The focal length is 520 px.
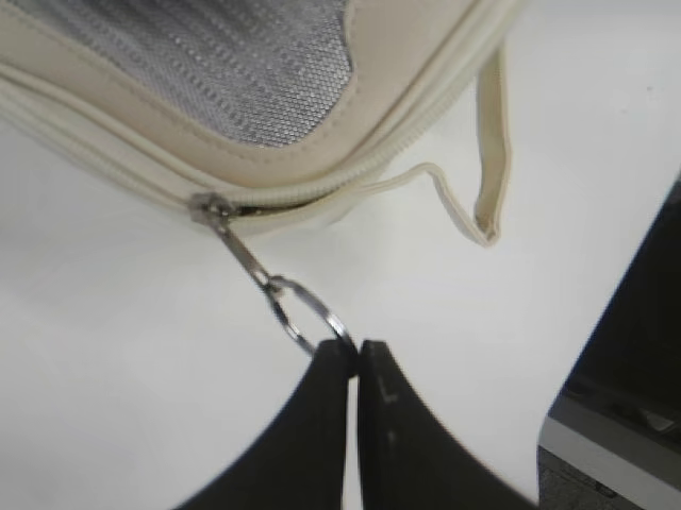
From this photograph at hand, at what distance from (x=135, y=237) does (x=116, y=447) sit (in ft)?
0.37

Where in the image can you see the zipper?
(387, 152)

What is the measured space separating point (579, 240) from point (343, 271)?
131 millimetres

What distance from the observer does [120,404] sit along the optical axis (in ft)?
0.92

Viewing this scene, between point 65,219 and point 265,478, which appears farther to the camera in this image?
point 65,219

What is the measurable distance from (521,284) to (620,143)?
0.306 feet

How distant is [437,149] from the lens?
28.3 centimetres

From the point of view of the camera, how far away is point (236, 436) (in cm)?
28.5

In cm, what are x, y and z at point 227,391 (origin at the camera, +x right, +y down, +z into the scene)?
(-6.1, 8.3, 28.4)

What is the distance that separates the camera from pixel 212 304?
282 millimetres

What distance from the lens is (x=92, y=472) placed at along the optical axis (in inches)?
11.12

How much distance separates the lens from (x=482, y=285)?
0.29 meters

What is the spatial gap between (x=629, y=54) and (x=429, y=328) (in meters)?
0.18

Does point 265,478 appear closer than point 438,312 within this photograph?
Yes

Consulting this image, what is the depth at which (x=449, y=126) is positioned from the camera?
283 millimetres

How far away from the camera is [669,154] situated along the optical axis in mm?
290

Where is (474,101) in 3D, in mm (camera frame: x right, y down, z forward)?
(72, -73, 283)

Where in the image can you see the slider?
(211,208)
